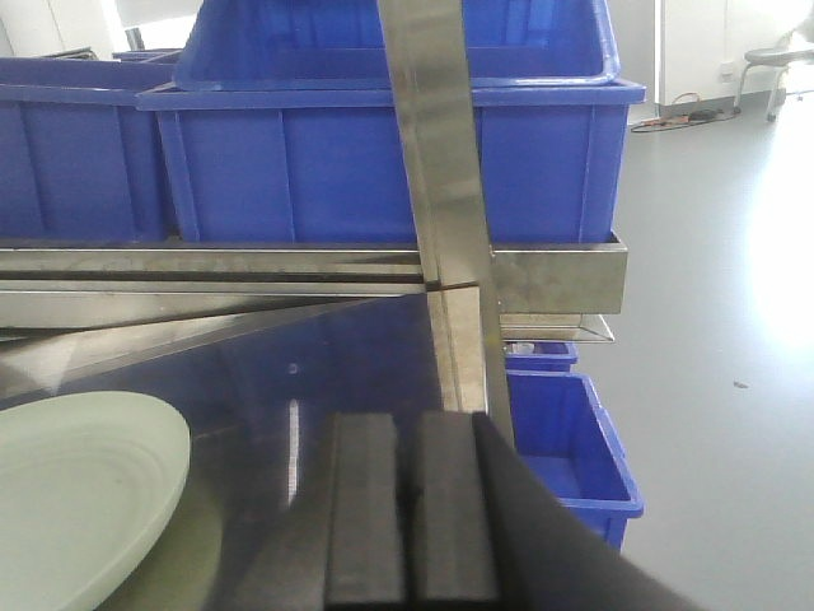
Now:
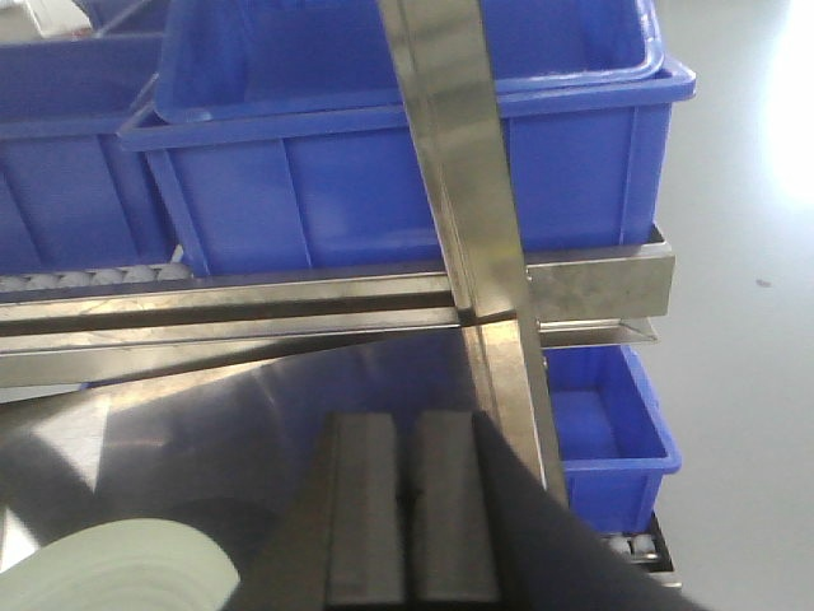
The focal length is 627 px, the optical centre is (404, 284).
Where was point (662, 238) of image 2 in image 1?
[618, 241]
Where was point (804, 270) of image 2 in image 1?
[780, 374]
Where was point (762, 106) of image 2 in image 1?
[741, 231]
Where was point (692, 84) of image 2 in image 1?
[643, 92]
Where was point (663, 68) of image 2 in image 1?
[618, 80]
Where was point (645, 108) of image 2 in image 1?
[601, 109]
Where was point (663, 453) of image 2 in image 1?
[626, 497]
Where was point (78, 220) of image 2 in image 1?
[84, 188]
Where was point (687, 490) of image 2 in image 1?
[659, 572]
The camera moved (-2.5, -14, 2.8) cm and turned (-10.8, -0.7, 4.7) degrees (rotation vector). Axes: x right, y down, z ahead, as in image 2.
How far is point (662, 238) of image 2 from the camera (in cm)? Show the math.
Match in image 1: (618, 241)
Lens distortion: small
With the camera's turn undone = (618, 241) rotated by (10.8, 0.7, -4.7) degrees = (625, 100)
Shift in y = 100 - 238 = -138 px
Pixels from centre = 100 - 284 = -184 px
Depth = (focal length * move down - pixels from centre * move ahead) / shift = (627 * (-14) - (-184) * 2.8) / (-138) = (-8778 - (-515.2)) / (-138) = -8262.8 / (-138) = 59.9 cm
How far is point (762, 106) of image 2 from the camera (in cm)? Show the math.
Match in image 1: (741, 231)
Lens distortion: small
With the camera's turn undone = (741, 231) rotated by (10.8, 0.7, -4.7) degrees = (754, 78)
Shift in y = 78 - 106 = -28 px
Pixels from centre = 78 - 284 = -206 px
Depth = (focal length * move down - pixels from centre * move ahead) / shift = (627 * (-14) - (-206) * 2.8) / (-28) = (-8778 - (-576.8)) / (-28) = -8201.2 / (-28) = 292.9 cm
